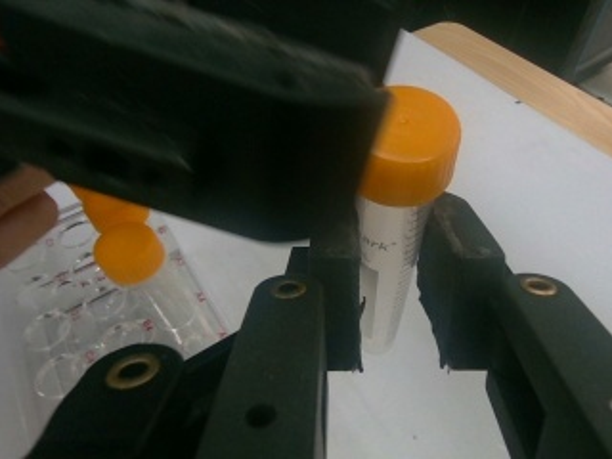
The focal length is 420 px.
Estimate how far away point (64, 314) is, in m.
0.246
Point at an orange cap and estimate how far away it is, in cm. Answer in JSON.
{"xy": [131, 251], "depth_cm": 14.0}
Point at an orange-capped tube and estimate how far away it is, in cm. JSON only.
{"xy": [412, 161], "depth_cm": 6.3}
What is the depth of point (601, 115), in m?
0.429
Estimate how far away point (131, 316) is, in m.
0.249
